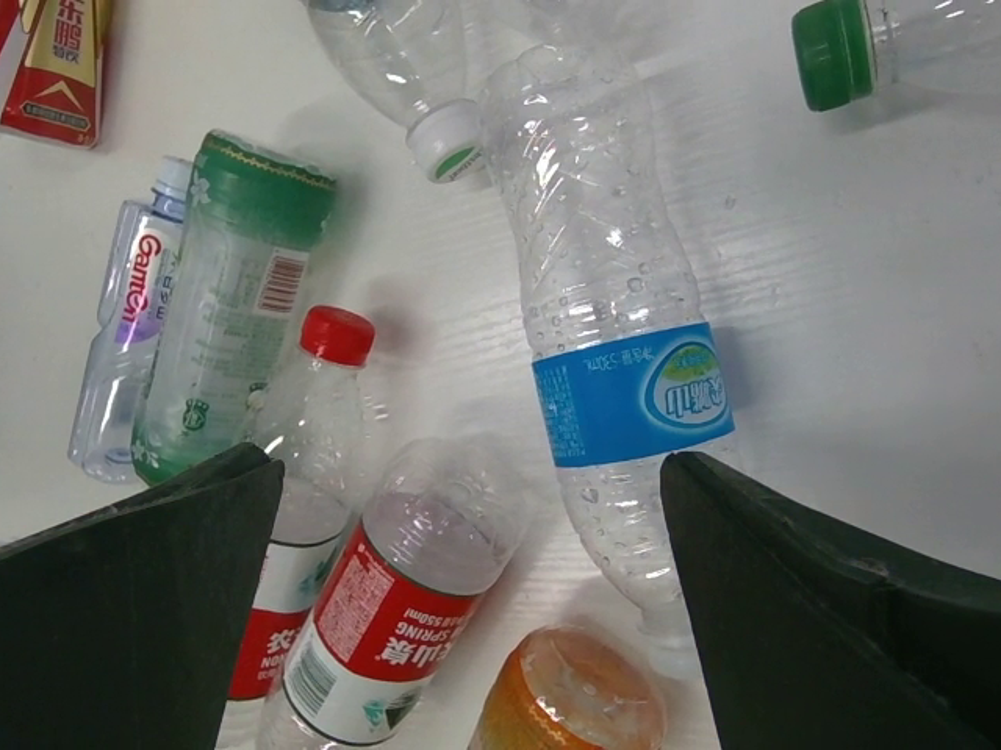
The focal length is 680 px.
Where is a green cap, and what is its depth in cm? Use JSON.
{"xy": [831, 39], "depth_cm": 19.5}
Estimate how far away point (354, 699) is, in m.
0.277
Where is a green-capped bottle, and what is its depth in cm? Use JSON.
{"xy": [260, 196], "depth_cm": 29.3}
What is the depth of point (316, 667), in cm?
28.2
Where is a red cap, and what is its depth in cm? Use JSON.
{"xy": [338, 335], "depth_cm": 29.5}
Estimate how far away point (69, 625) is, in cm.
7.5
